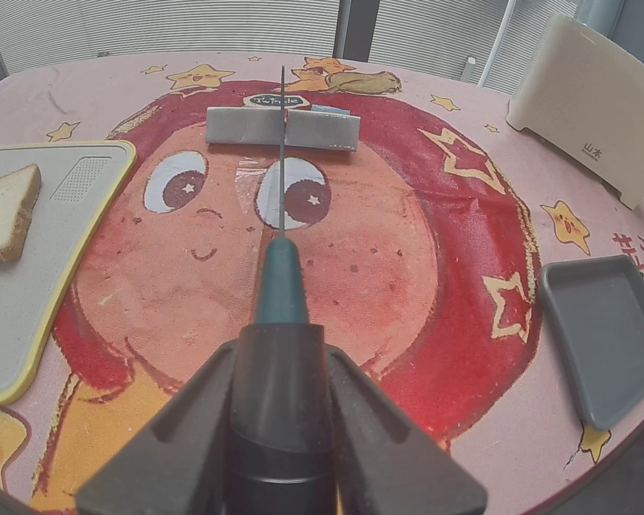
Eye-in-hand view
Which is nearer in depth, the spot at pixel (298,371) or the grey knife holder near (244,127)?

Closer: the spot at pixel (298,371)

Please tell me the depth of the spot at pixel (379,245) as seen from the camera. (Unit: m)

Its depth is about 0.155 meters.

How much distance separates the camera from the spot at pixel (218,114), in m?

It's about 0.167 meters away.

How much distance separates the camera from the spot at pixel (202,164), in m?

0.168 meters.

